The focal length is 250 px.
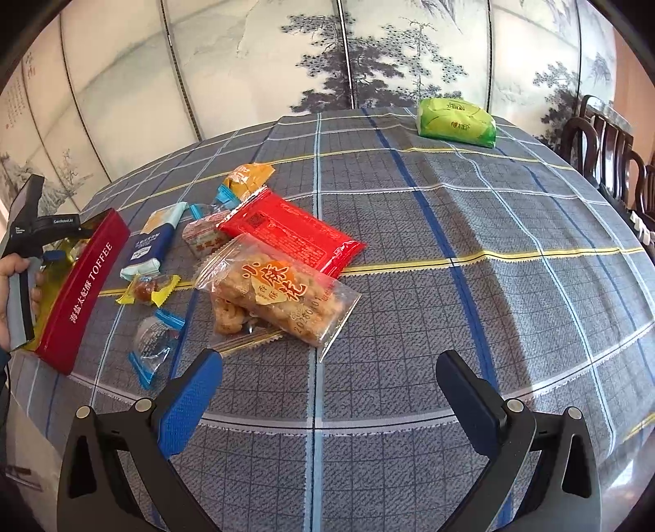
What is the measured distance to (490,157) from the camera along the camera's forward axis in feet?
0.972

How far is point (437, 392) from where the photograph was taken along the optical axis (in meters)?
0.123

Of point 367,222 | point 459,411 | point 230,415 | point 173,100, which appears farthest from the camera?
point 173,100

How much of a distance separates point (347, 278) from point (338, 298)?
0.036m

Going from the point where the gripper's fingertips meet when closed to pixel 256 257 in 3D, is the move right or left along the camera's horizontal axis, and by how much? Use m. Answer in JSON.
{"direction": "left", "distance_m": 0.048}

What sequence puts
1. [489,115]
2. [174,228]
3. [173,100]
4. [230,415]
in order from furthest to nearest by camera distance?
[173,100]
[489,115]
[174,228]
[230,415]

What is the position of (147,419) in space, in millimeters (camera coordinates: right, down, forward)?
(-56, 44, 53)

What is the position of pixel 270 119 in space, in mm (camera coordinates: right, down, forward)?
(-176, -480, 642)

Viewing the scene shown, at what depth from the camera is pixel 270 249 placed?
16.6 centimetres

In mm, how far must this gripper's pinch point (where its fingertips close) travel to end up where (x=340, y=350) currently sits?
23

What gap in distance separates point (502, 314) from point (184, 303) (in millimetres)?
247

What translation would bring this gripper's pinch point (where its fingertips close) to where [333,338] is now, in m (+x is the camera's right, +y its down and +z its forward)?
(0.002, 0.000, 0.017)

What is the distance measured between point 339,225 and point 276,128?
377 mm

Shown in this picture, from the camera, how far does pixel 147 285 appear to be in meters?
0.178

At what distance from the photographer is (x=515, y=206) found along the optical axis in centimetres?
21.8

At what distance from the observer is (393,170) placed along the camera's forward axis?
281 millimetres

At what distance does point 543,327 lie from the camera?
5.15 inches

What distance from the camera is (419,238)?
0.202m

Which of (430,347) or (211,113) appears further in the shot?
(211,113)

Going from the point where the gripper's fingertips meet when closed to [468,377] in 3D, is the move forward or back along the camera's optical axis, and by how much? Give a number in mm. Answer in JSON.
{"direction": "back", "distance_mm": 53}

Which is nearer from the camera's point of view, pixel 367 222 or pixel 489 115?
pixel 367 222

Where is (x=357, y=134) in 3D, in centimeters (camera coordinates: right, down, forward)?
(5.0, -24.5, 37.9)

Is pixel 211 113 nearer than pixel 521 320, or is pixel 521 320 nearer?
pixel 521 320

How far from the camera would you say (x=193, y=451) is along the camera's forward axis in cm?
11.2

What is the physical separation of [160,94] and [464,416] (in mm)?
969

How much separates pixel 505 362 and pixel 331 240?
0.153m

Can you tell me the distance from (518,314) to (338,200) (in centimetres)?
19.3
